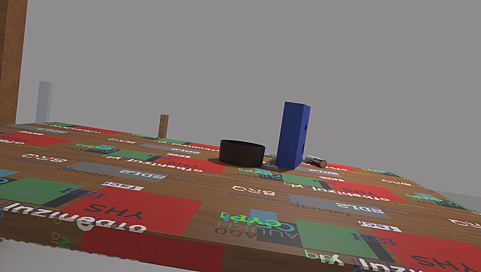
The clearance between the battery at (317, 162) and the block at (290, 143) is 8 mm.
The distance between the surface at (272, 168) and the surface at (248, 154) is 58 mm.
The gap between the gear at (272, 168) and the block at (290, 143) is 45 mm.
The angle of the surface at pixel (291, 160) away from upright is 0 degrees.
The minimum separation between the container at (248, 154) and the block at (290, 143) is 35 mm.
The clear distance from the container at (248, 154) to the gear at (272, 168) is 8 mm.
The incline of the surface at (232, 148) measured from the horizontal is 88 degrees.
